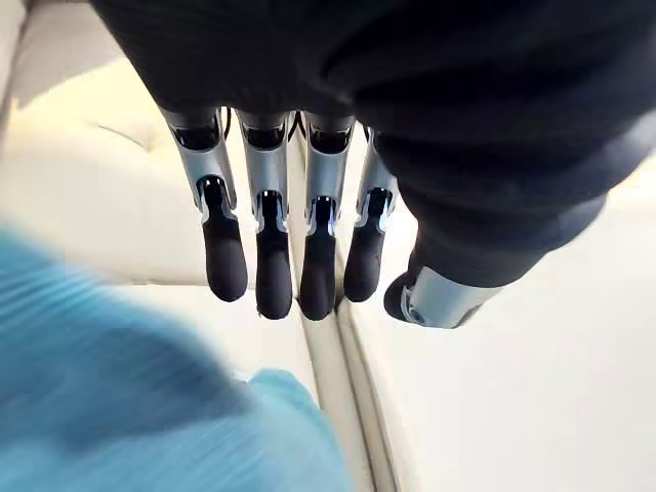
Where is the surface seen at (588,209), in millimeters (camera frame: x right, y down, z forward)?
(50, -9, 62)

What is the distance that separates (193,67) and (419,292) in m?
0.112

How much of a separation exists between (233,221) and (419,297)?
3.25 inches

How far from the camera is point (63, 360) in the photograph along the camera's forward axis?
2.57 inches

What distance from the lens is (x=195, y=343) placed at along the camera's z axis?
61 millimetres

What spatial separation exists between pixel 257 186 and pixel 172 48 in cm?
5.2

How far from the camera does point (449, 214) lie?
62mm

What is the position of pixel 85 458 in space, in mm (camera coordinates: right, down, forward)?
(-52, 42, 64)

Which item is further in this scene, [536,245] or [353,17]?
[536,245]

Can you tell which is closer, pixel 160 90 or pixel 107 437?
pixel 107 437

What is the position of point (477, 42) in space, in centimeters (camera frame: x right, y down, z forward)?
(1.7, -2.5, 3.7)

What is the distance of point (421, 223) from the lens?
0.079m

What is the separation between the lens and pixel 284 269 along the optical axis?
141mm

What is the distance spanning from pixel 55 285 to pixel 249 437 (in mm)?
54

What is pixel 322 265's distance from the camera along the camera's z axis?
0.460 ft

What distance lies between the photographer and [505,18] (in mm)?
32

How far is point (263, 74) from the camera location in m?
0.068

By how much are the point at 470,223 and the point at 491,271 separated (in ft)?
0.094

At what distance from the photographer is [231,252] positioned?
133 mm

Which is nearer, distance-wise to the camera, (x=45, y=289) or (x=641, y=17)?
(x=641, y=17)

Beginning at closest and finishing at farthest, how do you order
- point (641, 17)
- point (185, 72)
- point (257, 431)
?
point (641, 17) < point (257, 431) < point (185, 72)

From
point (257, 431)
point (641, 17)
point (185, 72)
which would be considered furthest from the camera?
point (185, 72)

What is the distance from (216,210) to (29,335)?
2.89 inches
